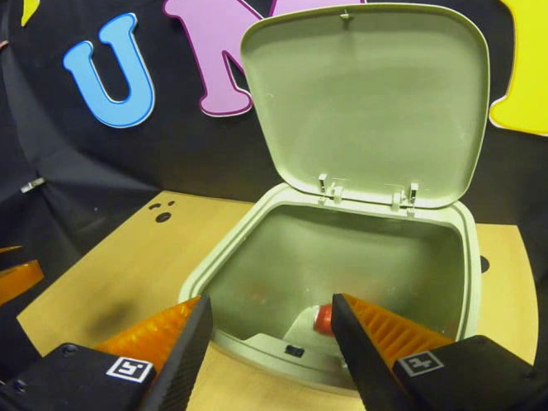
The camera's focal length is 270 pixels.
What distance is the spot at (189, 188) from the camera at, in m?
0.778 m

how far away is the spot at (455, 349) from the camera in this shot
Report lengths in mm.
66 mm

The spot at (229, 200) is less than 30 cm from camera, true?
No

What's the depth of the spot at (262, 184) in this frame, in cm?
63.1 cm

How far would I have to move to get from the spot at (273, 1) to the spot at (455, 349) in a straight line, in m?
0.442 m

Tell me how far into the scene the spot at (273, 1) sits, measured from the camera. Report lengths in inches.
10.6 in

